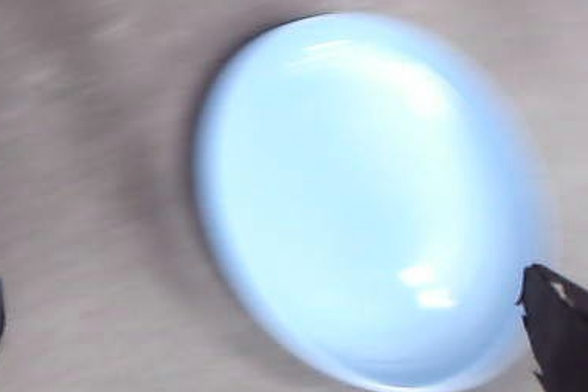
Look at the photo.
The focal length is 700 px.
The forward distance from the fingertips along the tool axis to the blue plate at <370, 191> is 246 millimeters.
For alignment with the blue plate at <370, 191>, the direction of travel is right.
